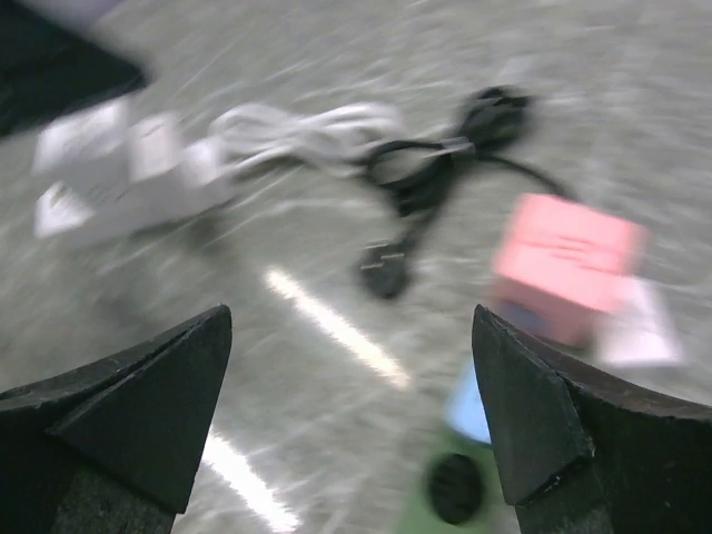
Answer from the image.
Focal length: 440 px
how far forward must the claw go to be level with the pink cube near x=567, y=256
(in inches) About 2.9 in, forward only.
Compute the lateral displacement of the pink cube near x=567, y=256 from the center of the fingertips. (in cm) For the pink cube near x=567, y=256: 11.5 cm to the right.
